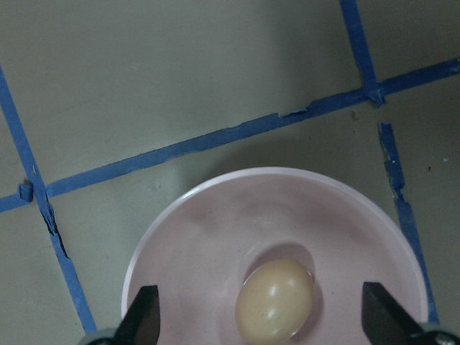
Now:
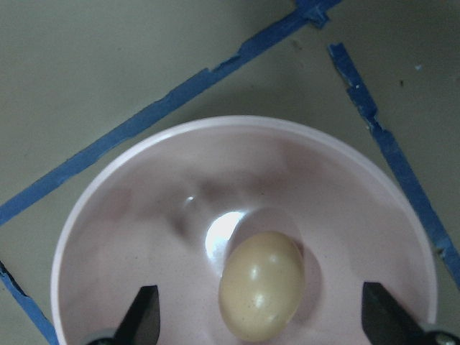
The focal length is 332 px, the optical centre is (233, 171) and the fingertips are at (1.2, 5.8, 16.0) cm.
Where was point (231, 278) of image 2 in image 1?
[253, 288]
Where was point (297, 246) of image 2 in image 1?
[312, 277]
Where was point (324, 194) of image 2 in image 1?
[347, 242]
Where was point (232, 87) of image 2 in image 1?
[293, 134]
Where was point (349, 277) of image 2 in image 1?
[348, 314]
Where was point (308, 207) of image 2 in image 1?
[329, 249]
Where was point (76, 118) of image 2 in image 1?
[158, 123]
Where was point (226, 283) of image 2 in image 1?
[248, 291]
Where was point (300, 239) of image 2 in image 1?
[314, 273]
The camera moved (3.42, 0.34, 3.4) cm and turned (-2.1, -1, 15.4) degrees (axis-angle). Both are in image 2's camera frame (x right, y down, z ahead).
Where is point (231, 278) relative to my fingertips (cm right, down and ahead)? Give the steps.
Same point in image 1: (253, 288)
Lens distortion: small
Without the rotation = (253, 288) rotated by (2.1, 1, -15.4) degrees = (287, 265)
Parallax in x = 287 − 231 = 56 px
Pixels from centre = 287 − 233 = 54 px
Depth = (focal length × move right − pixels from centre × move ahead) ÷ parallax = (332 × 3.42 − 54 × 3.4) ÷ 56 = (1135.44 − 183.6) ÷ 56 = 951.84 ÷ 56 = 17.0 cm
Right of the camera = (x − centre x) × depth ÷ focal length = (231 − 233) × 17.0 ÷ 332 = -0.1 cm
Down from the camera = (y − centre y) × depth ÷ focal length = (278 − 171) × 17.0 ÷ 332 = 5.5 cm
Offset = (right, down, depth) − fingertips = (-0.1, 5.5, 17.0) − (1.2, 5.8, 16.0) = (-1.3, -0.3, 1.0) cm
If I closed now, would that point be between the fingertips? maybe
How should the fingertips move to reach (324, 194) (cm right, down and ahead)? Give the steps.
Same point in image 1: (347, 242)
Lens distortion: small
Without the rotation = (347, 242) rotated by (2.1, 1, -15.4) degrees = (366, 196)
Parallax in x = 366 − 324 = 42 px
Pixels from centre = 366 − 233 = 133 px
Depth = (focal length × move right − pixels from centre × move ahead) ÷ parallax = (332 × 3.42 − 133 × 3.4) ÷ 42 = (1135.44 − 452.2) ÷ 42 = 683.24 ÷ 42 = 16.3 cm
Right of the camera = (x − centre x) × depth ÷ focal length = (324 − 233) × 16.3 ÷ 332 = 4.5 cm
Down from the camera = (y − centre y) × depth ÷ focal length = (194 − 171) × 16.3 ÷ 332 = 1.1 cm
Offset = (right, down, depth) − fingertips = (4.5, 1.1, 16.3) − (1.2, 5.8, 16.0) = (3.3, -4.7, 0.3) cm
If I closed now, would that point be between the fingertips? no
